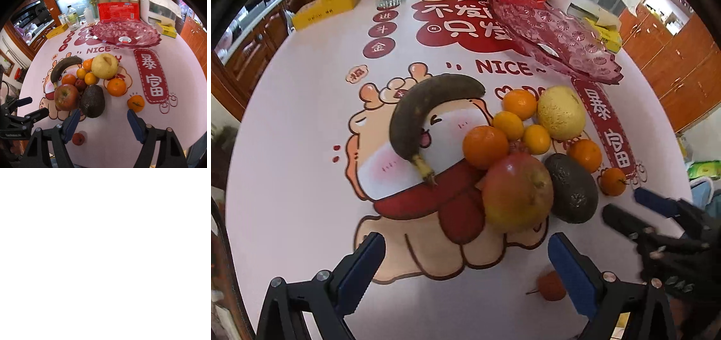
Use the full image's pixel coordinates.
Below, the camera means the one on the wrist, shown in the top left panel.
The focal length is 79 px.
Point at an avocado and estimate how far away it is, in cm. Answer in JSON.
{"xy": [92, 101], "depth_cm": 15.4}
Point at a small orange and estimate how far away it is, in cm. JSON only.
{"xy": [136, 103], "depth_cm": 15.5}
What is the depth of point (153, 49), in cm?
25.0
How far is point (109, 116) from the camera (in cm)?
18.5
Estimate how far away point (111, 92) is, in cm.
18.1
